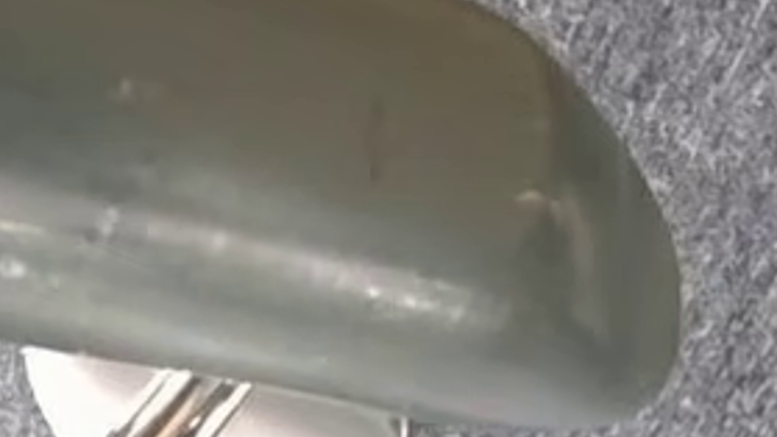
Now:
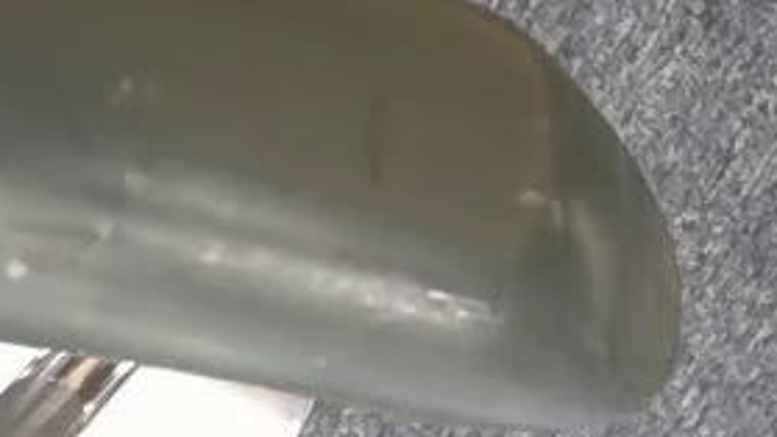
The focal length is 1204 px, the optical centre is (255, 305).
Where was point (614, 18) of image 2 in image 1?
[697, 38]
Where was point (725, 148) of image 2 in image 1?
out of view
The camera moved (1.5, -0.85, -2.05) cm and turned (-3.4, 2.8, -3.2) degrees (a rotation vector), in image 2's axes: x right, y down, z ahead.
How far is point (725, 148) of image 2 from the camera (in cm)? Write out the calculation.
In image 1: out of view, so can't triangulate
Depth ≈ 66.4 cm
